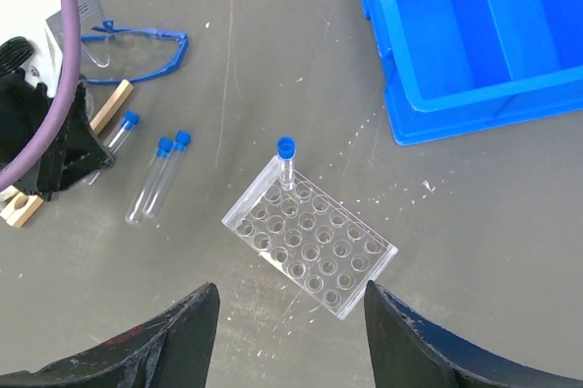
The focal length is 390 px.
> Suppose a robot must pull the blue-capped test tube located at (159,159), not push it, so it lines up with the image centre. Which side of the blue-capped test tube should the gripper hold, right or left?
right
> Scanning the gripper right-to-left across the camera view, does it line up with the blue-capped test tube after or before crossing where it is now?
after
